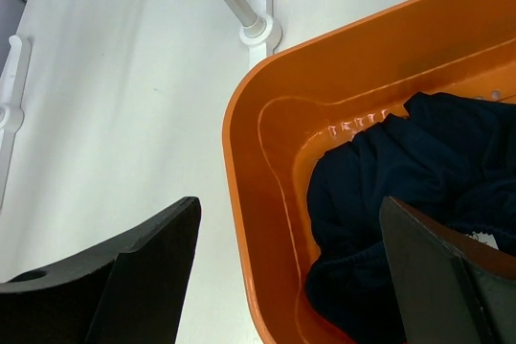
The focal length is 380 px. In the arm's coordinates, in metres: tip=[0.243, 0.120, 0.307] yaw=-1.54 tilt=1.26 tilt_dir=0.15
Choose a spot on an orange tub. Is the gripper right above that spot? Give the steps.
Orange tub: pixel (504, 34)
Where the gripper would land: (367, 255)
Error right in the picture ≈ 0.147 m
Error up in the picture ≈ 0.210 m
Picture right, in the arm's axes = (cos(yaw), sin(yaw)) = (cos(-1.54), sin(-1.54)) = (0.031, -1.000)
Picture up, in the arm's axes = (-sin(yaw), cos(yaw)) = (1.000, 0.031)
Move = error right × picture right + error up × picture up = 0.147 × (0.031, -1.000) + 0.210 × (1.000, 0.031) = (0.215, -0.140) m
New position = tip + move = (0.243, 0.120) + (0.215, -0.140) = (0.458, -0.020) m
Distance to move = √(0.215² + (-0.140)²) = 0.257 m
Lined up (within 0.02 m)? 0.257 ≥ 0.02, so no
